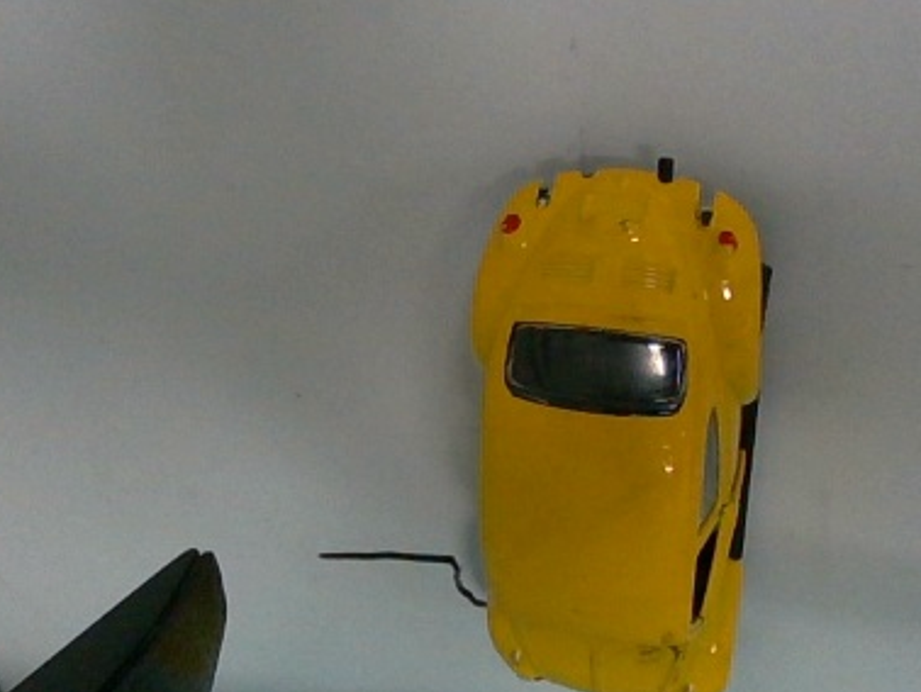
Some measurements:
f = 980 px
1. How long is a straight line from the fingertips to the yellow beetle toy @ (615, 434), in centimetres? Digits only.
3.9
